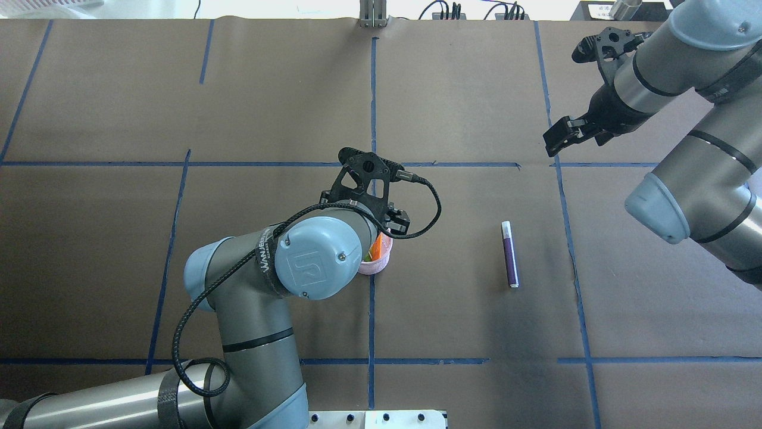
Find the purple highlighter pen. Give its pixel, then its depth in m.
(507, 232), 0.837 m
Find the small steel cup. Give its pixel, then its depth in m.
(621, 9), 1.076 m
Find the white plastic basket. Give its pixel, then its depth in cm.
(17, 9), 114.0 cm
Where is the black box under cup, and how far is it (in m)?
(587, 11), 1.098 m
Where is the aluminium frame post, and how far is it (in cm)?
(372, 13), 99.2 cm
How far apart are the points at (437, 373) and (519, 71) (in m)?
0.706
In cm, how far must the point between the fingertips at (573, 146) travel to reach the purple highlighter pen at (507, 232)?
21.3
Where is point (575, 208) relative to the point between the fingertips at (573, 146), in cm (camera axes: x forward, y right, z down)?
15.6, 7.5, 10.3
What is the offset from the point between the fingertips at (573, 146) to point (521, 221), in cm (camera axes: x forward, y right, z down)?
15.0, -3.9, 13.0
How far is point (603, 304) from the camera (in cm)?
79.4
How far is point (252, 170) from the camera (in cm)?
89.1
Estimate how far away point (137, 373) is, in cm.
74.4
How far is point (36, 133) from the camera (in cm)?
90.5
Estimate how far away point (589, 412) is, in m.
0.730
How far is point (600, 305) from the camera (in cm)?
79.4
